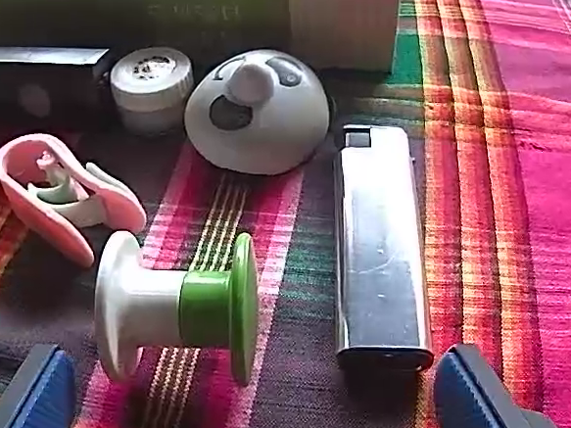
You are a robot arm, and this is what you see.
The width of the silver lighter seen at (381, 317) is 2.1 centimeters.
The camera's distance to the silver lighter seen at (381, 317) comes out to 13.1 centimeters.
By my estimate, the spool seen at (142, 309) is 12.1 centimeters from the camera.
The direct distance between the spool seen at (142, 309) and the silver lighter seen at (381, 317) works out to 5.3 centimeters.
